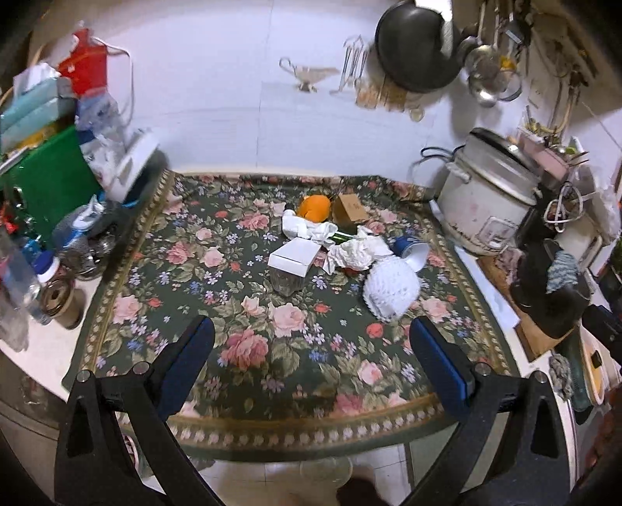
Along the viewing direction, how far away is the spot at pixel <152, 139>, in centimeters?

37.0 centimeters, roughly.

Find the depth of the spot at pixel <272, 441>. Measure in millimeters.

The depth is 205 millimeters.

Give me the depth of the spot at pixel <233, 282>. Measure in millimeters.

It's about 360 millimeters away.

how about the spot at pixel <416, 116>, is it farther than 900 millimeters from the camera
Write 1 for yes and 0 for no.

0

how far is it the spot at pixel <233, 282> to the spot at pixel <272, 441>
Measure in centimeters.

My estimate is 24.0 centimeters.

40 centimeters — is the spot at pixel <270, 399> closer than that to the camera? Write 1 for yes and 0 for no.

1

